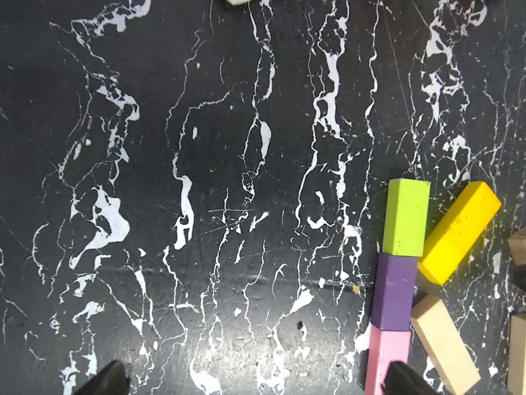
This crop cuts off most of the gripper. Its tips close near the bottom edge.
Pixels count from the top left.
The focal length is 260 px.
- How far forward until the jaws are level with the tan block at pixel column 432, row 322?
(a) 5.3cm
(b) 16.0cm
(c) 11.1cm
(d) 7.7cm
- c
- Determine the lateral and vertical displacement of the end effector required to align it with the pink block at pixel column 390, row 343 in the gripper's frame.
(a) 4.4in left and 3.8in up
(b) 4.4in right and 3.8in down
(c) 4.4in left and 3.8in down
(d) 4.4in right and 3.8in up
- b
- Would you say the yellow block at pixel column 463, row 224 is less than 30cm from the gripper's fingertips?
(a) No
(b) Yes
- b
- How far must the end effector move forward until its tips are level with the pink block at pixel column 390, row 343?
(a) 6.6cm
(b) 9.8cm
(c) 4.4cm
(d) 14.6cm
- b
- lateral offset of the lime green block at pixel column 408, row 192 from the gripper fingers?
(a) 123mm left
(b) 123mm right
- b
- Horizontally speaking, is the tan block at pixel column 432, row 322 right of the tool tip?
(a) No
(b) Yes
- b
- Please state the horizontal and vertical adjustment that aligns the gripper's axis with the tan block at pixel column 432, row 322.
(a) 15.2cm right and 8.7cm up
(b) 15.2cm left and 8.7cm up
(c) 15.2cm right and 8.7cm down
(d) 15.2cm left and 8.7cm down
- c
